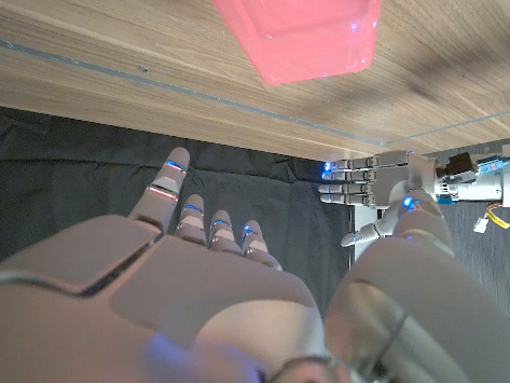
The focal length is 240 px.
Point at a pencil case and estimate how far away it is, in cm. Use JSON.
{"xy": [299, 35], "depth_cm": 26.8}
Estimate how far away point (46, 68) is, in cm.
34.4
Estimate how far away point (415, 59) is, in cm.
31.7
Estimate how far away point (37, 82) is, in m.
0.381
